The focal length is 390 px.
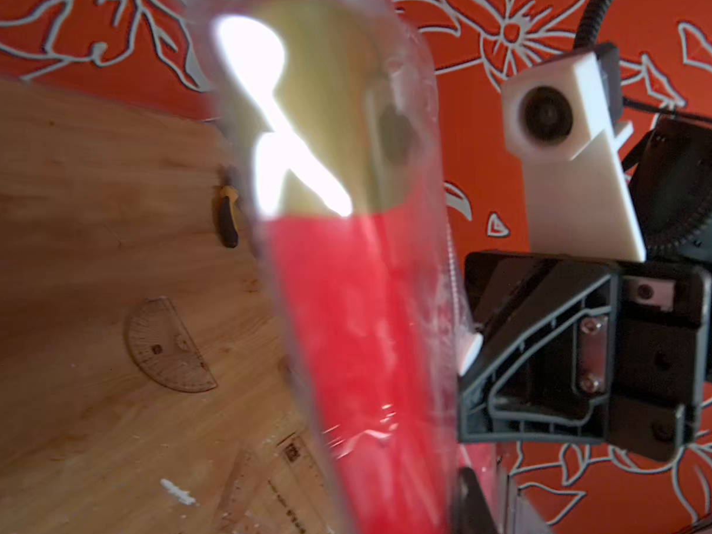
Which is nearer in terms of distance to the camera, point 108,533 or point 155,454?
point 108,533

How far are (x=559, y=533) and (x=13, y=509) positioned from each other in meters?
0.746

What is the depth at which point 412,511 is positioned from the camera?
2.89 inches

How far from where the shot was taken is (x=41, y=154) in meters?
0.437

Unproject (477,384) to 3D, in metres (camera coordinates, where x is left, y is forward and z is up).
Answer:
(-0.040, 0.123, -0.036)

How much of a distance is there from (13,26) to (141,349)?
33.3cm

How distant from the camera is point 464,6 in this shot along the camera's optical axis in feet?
1.977

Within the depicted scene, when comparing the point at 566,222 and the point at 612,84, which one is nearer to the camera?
the point at 612,84

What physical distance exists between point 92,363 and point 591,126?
0.369 meters

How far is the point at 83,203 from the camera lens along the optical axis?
1.420 ft

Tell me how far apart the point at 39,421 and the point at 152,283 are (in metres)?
0.151

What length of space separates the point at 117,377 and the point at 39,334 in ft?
0.186

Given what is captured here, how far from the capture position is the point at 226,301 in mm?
476

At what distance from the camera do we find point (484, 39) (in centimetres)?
59.6

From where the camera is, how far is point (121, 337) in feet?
1.215

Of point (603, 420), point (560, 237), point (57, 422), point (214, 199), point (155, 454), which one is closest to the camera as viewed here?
point (603, 420)

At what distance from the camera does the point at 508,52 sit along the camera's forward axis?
584 millimetres

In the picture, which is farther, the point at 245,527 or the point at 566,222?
the point at 245,527

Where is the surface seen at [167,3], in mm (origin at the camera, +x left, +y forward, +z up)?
(220, 525, 299)

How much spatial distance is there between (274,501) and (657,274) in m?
0.344

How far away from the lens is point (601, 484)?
2.006 ft

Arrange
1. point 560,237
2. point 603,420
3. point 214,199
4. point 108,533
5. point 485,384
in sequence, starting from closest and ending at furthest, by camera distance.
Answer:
point 485,384
point 603,420
point 560,237
point 108,533
point 214,199

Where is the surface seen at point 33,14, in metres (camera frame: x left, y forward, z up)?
(0.310, 0.456, 0.234)
